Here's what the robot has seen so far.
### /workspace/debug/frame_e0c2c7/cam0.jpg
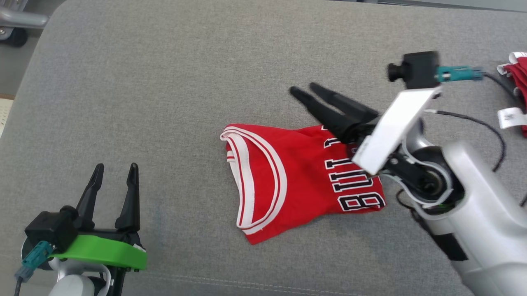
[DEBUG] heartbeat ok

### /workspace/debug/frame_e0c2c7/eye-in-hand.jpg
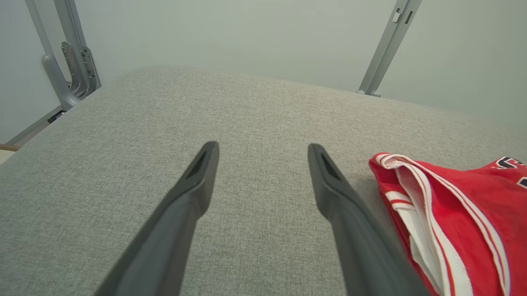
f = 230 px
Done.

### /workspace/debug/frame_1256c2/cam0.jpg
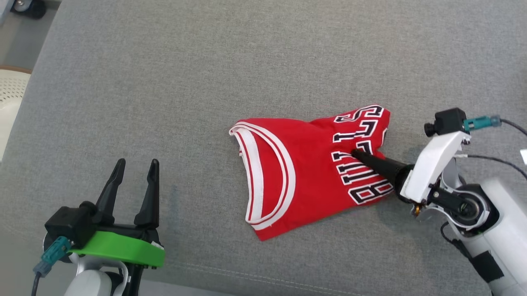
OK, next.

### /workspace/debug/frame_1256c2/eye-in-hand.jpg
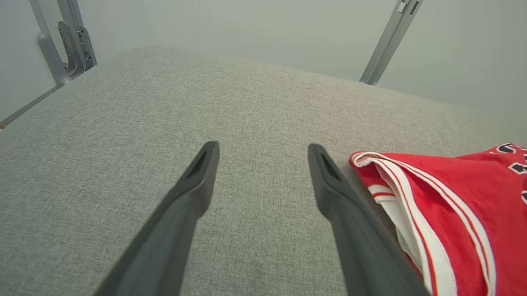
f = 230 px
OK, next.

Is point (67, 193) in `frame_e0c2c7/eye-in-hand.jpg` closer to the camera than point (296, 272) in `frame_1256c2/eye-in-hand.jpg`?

no

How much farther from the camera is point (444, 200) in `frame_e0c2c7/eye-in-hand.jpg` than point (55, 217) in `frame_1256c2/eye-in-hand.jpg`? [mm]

36mm

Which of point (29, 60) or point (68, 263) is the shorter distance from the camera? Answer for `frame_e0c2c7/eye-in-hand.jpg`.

point (68, 263)

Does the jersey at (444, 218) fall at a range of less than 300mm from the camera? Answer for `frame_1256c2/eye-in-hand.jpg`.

yes

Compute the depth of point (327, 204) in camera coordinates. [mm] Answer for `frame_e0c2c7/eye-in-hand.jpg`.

about 83mm

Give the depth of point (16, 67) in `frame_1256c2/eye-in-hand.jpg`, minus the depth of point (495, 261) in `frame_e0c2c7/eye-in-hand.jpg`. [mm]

351mm

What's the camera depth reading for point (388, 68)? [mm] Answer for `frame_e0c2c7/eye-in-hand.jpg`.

about 702mm

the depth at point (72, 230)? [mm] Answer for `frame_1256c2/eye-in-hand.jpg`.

about 154mm

